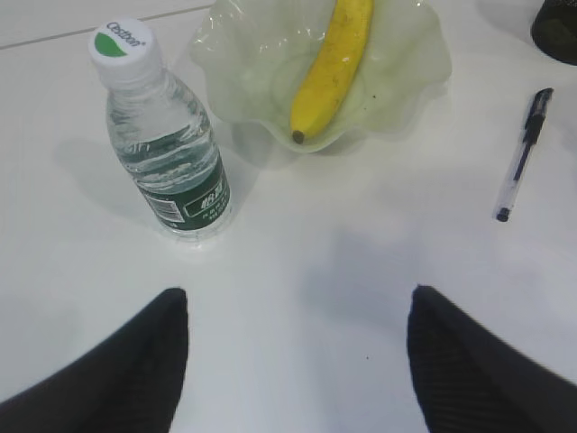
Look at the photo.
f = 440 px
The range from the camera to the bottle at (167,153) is 0.253 m.
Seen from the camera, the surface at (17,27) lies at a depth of 0.476 m.
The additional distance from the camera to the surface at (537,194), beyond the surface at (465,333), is 0.275 m.
